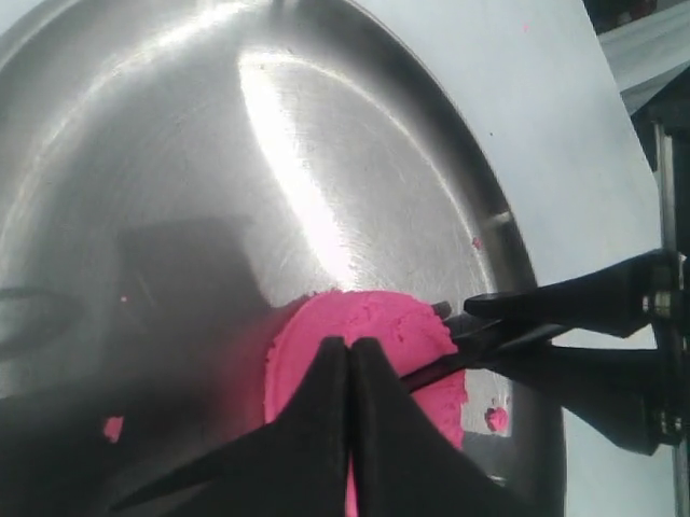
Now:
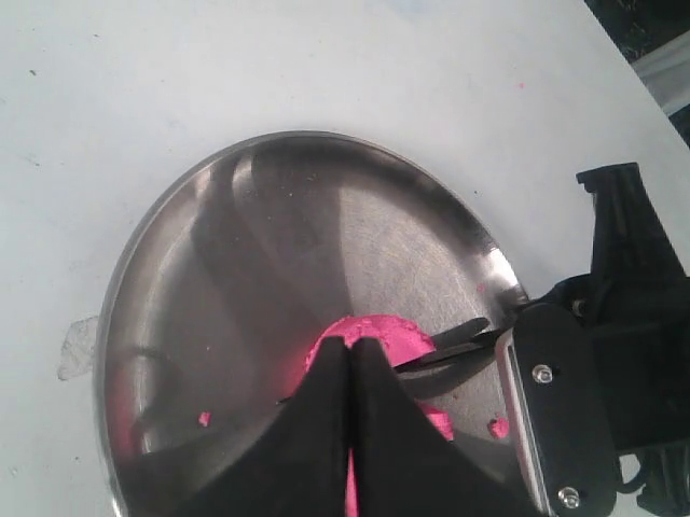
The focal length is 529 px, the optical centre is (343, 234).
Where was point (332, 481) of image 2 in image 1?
on the gripper
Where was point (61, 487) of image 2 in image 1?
out of view
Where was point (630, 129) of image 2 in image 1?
[599, 99]
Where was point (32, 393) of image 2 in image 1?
out of view
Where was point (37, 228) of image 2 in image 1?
out of view
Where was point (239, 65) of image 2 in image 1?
out of view
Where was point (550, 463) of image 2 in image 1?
out of view
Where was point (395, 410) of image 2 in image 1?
on the gripper
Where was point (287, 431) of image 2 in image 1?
on the gripper
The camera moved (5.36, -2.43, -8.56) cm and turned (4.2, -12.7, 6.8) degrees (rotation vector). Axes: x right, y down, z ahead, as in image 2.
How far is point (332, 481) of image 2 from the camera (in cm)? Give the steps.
Match in image 1: it moves with the camera, so can't triangulate
Estimated depth ≈ 6.6 cm
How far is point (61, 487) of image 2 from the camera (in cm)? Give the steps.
Match in image 1: out of view, so can't triangulate
Estimated depth ≈ 18.9 cm
